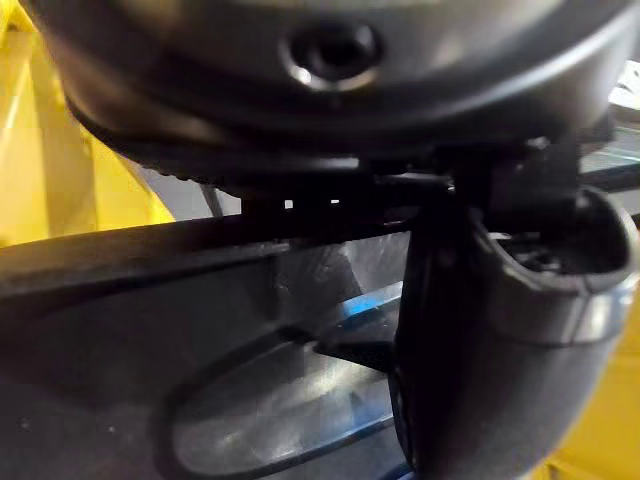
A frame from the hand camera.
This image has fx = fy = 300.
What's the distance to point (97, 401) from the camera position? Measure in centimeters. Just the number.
9
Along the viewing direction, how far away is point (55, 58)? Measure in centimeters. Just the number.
5
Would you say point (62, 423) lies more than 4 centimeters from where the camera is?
yes
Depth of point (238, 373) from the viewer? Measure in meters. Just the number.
0.10
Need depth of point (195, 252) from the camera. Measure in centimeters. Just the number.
7
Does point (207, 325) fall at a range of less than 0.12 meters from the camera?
yes
